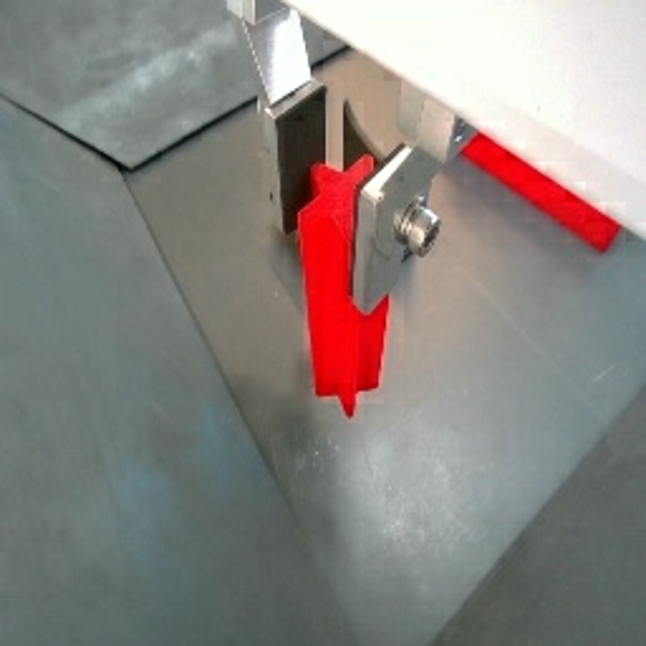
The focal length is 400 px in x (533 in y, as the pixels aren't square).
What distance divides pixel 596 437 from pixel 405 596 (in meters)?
0.191

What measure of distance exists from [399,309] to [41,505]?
1.007 ft

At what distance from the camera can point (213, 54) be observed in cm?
52.7

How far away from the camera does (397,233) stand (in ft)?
0.358

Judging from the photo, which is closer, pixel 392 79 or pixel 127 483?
pixel 127 483

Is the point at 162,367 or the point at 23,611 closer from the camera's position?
the point at 23,611

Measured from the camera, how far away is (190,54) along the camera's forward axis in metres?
0.518

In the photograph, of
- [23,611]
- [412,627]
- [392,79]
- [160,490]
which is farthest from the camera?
[392,79]

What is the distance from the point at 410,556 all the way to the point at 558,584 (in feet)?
0.319

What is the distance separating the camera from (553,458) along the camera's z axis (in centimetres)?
32.2

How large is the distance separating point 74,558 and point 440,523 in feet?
0.812

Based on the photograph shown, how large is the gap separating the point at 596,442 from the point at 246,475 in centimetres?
28.9

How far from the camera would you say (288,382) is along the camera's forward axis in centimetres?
36.7

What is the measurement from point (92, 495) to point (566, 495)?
33.0 cm

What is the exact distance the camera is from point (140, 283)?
37.8 centimetres

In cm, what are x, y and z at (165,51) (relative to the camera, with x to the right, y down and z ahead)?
(-19.6, -26.5, 50.9)

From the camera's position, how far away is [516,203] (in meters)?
0.443

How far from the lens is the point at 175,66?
51.3cm

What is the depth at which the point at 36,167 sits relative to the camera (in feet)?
1.314

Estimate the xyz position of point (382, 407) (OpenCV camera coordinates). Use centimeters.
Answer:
(5.9, 5.7, 35.1)

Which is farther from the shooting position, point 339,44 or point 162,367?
point 339,44

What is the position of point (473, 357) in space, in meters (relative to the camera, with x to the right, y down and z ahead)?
(0.146, 0.024, 0.365)

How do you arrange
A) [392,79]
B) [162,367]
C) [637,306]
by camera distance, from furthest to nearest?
[392,79] → [637,306] → [162,367]
